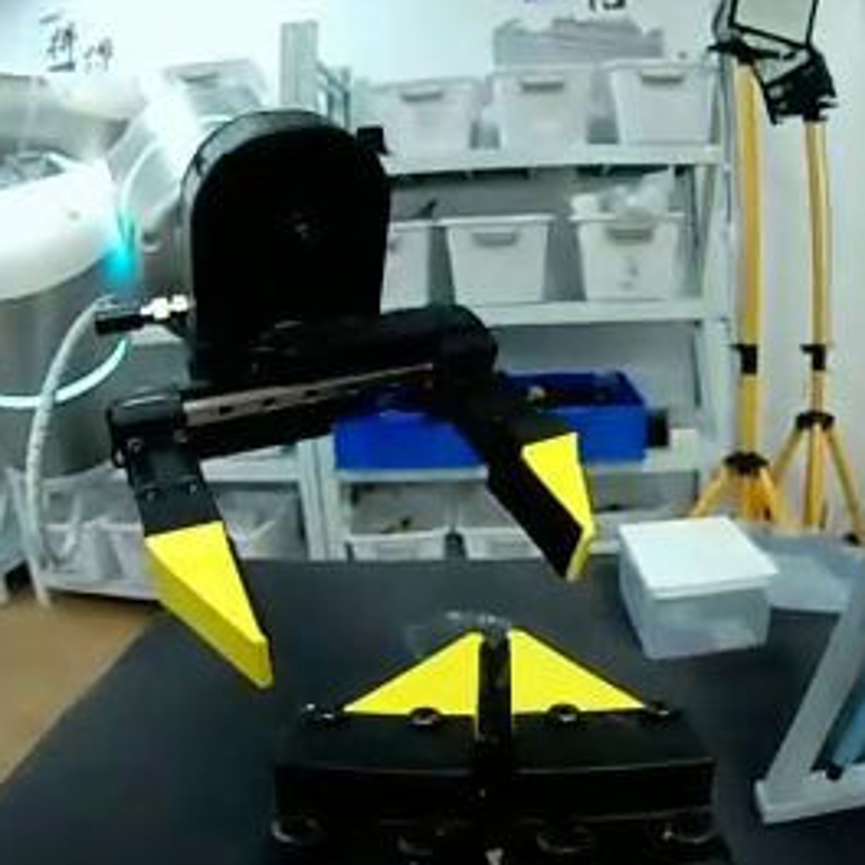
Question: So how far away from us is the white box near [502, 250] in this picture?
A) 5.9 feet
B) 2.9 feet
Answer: A)

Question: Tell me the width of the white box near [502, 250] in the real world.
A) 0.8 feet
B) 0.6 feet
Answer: A)

